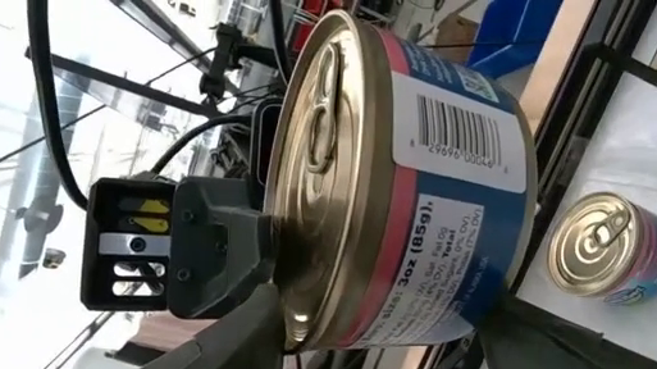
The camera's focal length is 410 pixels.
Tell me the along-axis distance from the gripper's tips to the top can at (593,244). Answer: roughly 7.9 in
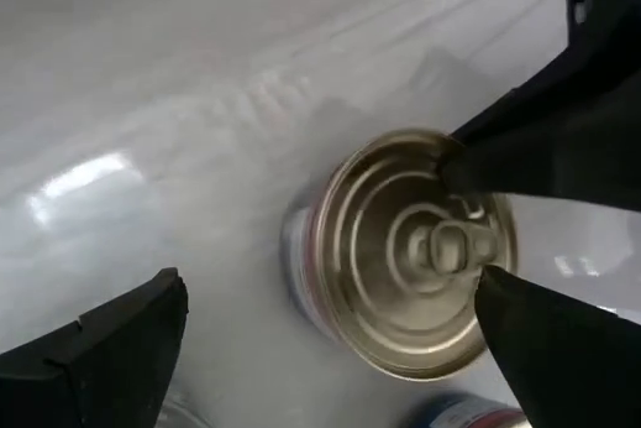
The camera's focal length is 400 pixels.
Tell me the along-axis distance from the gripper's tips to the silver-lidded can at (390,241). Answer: roughly 1.3 in
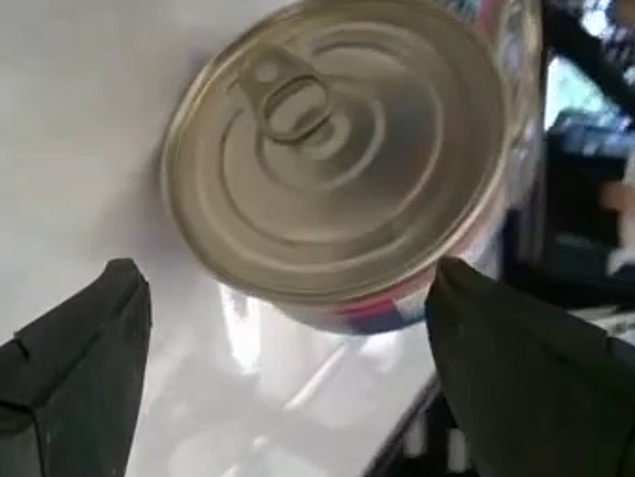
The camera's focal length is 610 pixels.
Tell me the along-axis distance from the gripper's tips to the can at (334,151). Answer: roughly 1.6 in
